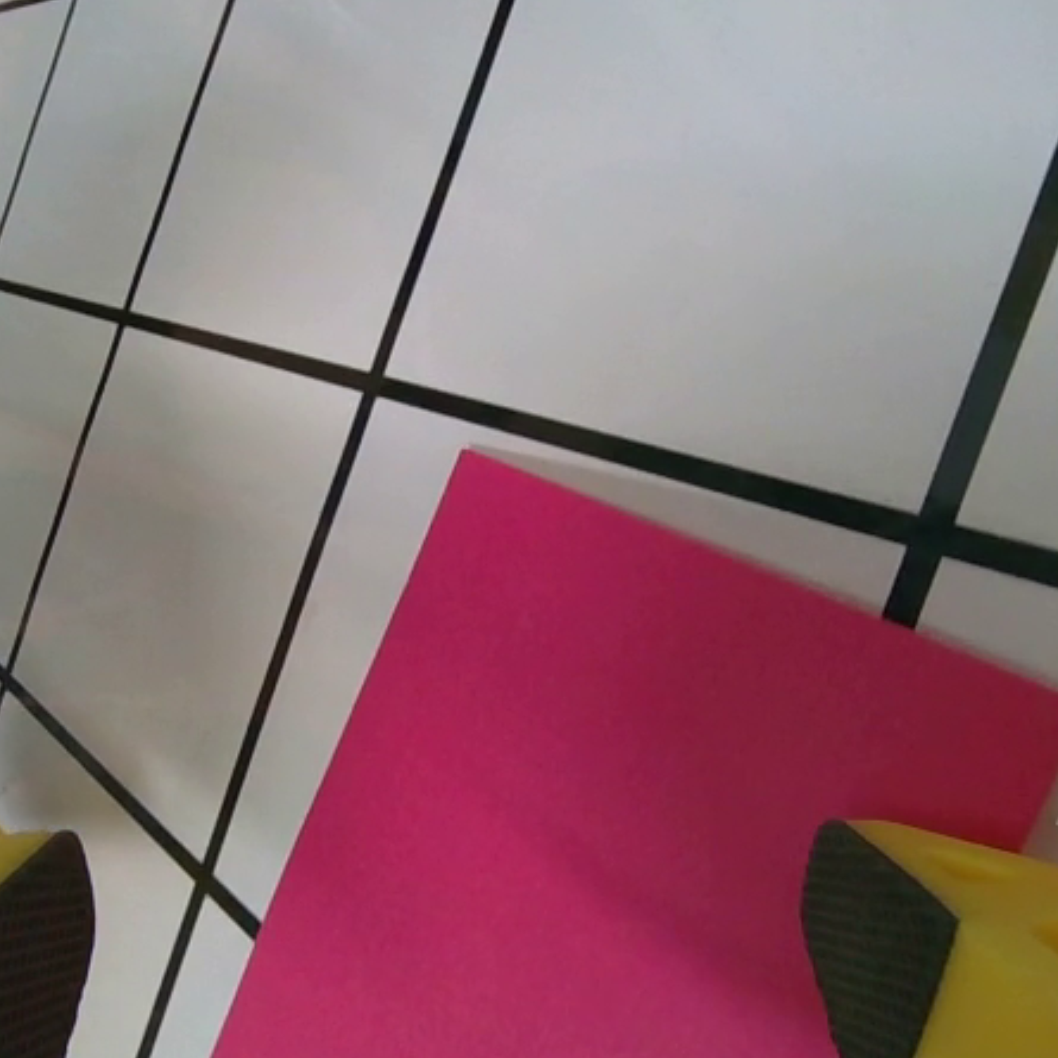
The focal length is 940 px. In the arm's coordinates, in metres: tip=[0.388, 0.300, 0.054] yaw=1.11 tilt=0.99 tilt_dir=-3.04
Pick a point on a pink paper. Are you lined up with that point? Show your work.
Pink paper: pixel (605, 735)
Where the gripper would land if lowered straight down: (641, 866)
Offset right in the picture: about -0.004 m
Offset up in the picture: about 0.017 m
Picture right, in the arm's axes = (cos(yaw), sin(yaw)) = (cos(1.11), sin(1.11)) = (0.445, 0.896)
Picture up, in the arm's axes = (-sin(yaw), cos(yaw)) = (-0.896, 0.445)
Move = offset right * picture right + offset up * picture up = -0.004 * (0.445, 0.896) + 0.017 * (-0.896, 0.445) = (-0.017, 0.004) m
Target = tip + move = (0.388, 0.300) + (-0.017, 0.004) = (0.371, 0.304) m
Length of the move = sqrt((-0.017)^2 + 0.004^2) = 0.017 m
Lined up (within 0.02 m)? 0.017 < 0.02, so yes
